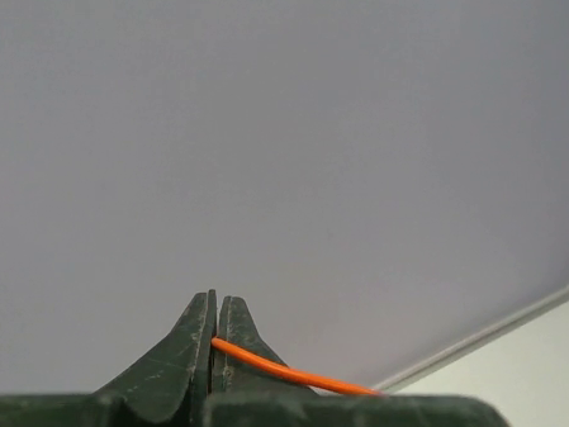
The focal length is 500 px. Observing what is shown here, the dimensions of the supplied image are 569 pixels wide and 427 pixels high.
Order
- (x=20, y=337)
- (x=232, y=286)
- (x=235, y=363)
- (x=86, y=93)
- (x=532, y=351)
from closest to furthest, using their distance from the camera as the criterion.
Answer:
(x=235, y=363) < (x=86, y=93) < (x=20, y=337) < (x=232, y=286) < (x=532, y=351)

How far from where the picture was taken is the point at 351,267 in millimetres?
861

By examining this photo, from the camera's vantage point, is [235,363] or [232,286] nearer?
[235,363]

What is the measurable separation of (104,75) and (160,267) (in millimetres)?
277

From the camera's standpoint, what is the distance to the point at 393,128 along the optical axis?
32.08 inches

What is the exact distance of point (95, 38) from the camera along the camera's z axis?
0.608 meters

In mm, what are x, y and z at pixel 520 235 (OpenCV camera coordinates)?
(451, 43, 991)

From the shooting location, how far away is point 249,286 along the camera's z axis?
0.791 m

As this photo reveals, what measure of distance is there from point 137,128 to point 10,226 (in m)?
0.211

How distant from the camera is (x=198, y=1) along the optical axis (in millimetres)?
644

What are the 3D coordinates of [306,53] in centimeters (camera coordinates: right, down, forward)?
(2.8, -22.3, 72.0)

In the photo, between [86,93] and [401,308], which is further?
[401,308]

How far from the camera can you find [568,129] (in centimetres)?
96.2

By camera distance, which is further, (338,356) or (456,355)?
(456,355)

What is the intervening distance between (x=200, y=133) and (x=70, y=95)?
0.577ft

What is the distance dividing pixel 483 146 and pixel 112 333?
2.273 feet

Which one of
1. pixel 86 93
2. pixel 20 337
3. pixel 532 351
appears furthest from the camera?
pixel 532 351

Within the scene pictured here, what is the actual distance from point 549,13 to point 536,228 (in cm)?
38.5

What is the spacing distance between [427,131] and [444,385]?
1.475 feet

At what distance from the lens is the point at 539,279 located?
1.044 meters

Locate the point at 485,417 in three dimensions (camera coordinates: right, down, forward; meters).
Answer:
(0.013, 0.014, 0.033)

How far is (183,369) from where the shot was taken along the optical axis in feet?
0.279

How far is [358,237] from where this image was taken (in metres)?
0.849
